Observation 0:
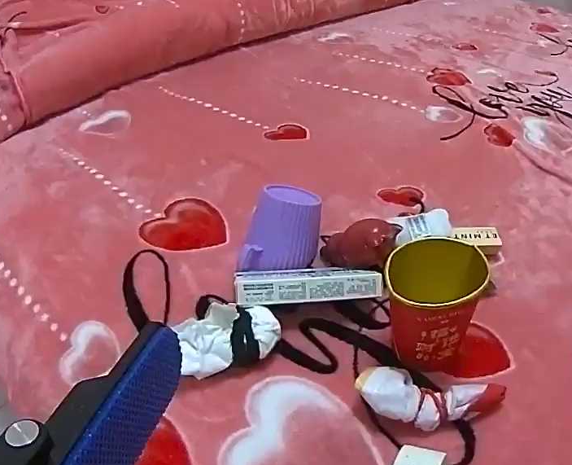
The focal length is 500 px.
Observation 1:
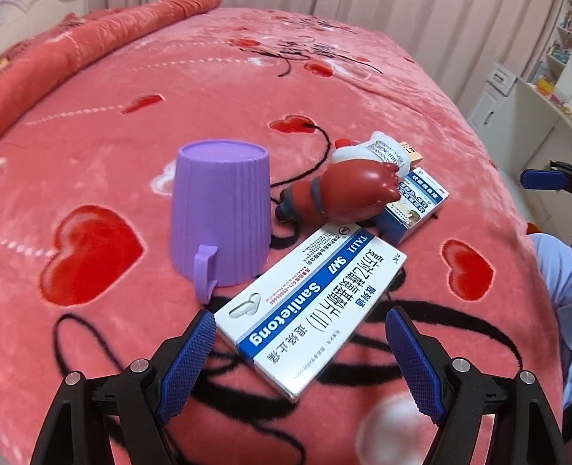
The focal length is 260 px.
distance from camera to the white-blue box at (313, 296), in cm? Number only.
13.0
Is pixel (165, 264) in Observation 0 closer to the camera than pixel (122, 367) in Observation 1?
no
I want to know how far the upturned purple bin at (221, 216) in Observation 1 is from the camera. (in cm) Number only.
13.6
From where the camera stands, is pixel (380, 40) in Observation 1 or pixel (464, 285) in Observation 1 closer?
pixel (464, 285) in Observation 1
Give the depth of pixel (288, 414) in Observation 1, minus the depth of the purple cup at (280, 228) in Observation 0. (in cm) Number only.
-32.5
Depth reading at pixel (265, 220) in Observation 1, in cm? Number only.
15.7
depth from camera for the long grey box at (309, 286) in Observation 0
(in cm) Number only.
37.2
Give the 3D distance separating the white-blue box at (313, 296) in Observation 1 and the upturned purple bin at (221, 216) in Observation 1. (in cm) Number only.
6.4
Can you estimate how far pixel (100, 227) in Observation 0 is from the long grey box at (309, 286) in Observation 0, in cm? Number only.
25.8
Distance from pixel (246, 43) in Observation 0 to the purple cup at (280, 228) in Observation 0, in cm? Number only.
74.8
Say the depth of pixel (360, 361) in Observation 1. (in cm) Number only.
12.8
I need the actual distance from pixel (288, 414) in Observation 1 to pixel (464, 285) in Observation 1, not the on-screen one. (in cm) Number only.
16.0
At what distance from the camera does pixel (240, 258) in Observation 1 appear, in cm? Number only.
14.7
